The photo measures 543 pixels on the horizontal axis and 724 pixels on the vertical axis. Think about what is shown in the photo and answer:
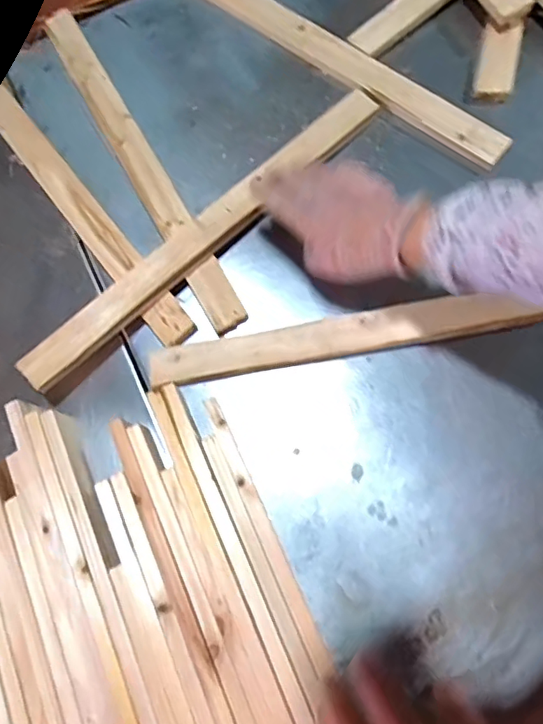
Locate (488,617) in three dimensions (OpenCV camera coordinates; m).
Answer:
(0.193, 0.227, 0.493)

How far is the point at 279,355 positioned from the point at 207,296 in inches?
3.94

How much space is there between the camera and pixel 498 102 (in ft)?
2.08

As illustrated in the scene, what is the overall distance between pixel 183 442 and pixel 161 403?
4.3 cm

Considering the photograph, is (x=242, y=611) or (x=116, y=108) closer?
(x=242, y=611)

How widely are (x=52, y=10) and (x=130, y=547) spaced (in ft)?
2.25

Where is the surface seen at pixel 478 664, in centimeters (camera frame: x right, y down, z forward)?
(18.1, 26.4, 48.4)

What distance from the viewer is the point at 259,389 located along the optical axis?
56.9 centimetres

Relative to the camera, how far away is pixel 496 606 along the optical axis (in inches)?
19.47

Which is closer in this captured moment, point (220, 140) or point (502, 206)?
point (502, 206)

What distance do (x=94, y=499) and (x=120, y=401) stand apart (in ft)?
0.35

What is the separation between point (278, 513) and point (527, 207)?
0.34 m

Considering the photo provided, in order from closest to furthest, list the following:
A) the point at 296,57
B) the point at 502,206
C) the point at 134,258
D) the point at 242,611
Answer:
1. the point at 502,206
2. the point at 242,611
3. the point at 134,258
4. the point at 296,57

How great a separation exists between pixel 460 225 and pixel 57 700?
51.4 cm

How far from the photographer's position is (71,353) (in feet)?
1.80

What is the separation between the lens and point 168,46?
68.3 centimetres

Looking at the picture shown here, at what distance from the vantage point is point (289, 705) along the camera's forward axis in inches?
17.85

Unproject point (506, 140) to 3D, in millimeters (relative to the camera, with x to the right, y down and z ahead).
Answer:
(259, -245, 604)

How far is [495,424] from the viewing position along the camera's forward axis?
1.779 feet

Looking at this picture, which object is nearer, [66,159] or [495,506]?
[495,506]

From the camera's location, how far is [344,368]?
0.56 m

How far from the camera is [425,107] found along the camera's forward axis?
0.63 m

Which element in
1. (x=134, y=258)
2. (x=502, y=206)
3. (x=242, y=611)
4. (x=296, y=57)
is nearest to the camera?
(x=502, y=206)
